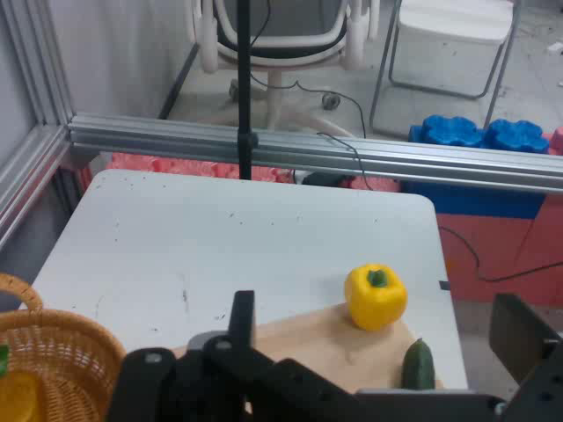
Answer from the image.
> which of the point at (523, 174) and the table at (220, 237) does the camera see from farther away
The point at (523, 174).
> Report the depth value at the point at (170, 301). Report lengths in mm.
656 mm.
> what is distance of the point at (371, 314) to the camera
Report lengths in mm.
603 mm.
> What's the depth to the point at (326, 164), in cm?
97.2 cm.
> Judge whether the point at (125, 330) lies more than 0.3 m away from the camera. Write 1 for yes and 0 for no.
1
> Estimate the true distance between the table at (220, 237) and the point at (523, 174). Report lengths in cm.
56.1 cm.
